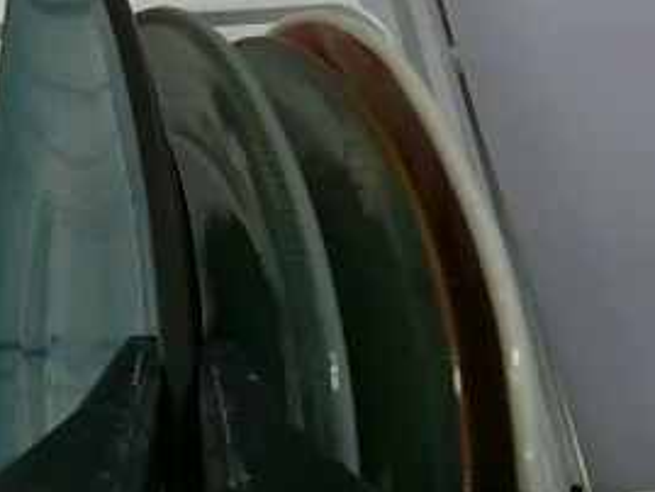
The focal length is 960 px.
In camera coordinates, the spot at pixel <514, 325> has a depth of 17.4cm.
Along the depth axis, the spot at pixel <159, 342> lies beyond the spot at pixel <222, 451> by 3.3cm.
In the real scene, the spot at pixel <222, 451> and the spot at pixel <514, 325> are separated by 9.0cm, point to point.
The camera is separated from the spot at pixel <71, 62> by 18.2cm.
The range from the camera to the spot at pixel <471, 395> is 17.8cm.
